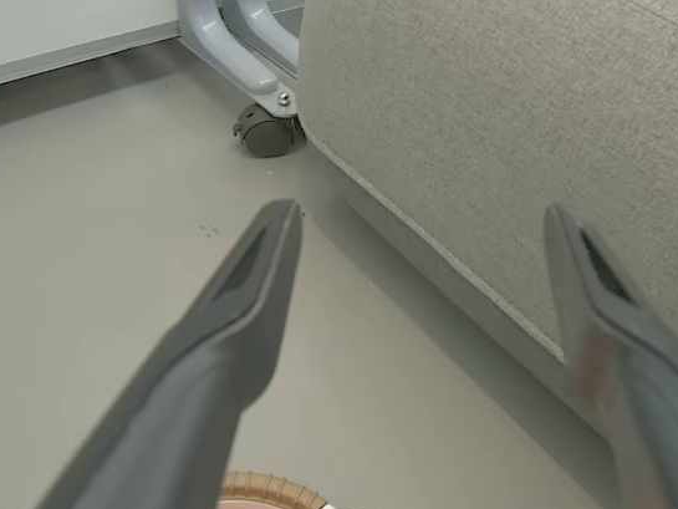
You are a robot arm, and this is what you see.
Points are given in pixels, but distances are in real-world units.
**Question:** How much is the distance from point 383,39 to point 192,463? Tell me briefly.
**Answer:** The straight-line distance between point 383,39 and point 192,463 is 37.8 cm.

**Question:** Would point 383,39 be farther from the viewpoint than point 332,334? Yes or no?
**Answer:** no

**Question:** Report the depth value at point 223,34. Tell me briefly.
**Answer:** In camera coordinates, point 223,34 has a depth of 68.8 cm.

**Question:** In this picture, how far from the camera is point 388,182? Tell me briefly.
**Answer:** The distance from the camera to point 388,182 is 46.4 cm.

